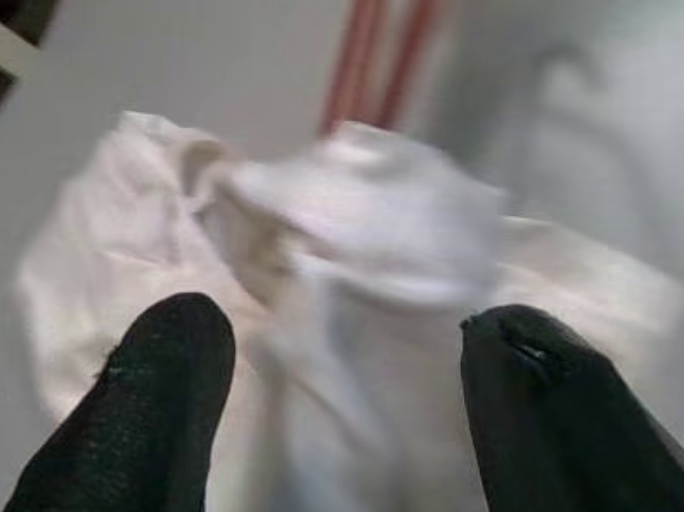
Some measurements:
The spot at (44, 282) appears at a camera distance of 39.1 cm.
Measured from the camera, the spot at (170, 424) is 6.6 cm away.
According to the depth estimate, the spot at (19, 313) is 47.7 cm from the camera.
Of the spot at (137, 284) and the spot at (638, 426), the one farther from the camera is the spot at (137, 284).
